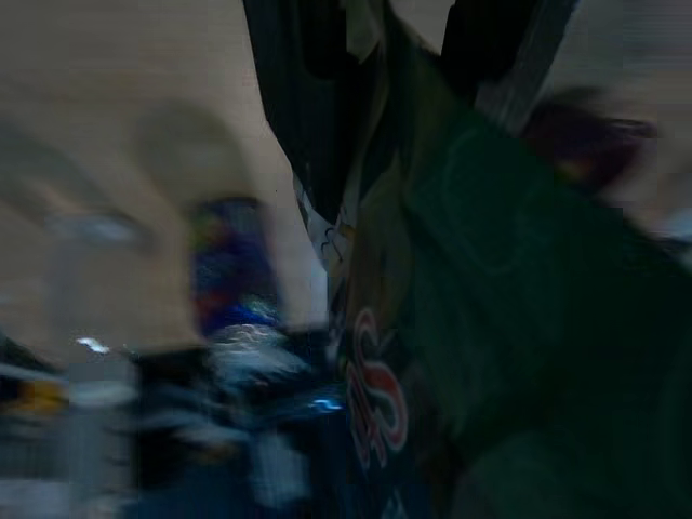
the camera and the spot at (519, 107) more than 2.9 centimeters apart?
Yes
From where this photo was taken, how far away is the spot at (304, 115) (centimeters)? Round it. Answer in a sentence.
Relative to the camera, the spot at (304, 115) sits at a depth of 7 centimeters.
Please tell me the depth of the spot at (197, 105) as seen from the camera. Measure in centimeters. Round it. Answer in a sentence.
The depth of the spot at (197, 105) is 25 centimeters.
